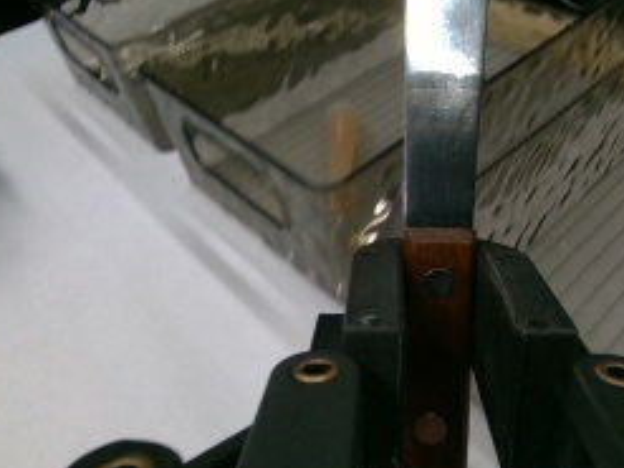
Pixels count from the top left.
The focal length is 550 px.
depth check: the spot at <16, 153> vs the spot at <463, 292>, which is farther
The farther one is the spot at <16, 153>.
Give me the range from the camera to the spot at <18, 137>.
Close to 17 inches.
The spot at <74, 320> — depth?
It's 11 inches away.
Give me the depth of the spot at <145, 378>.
The depth is 10 inches.
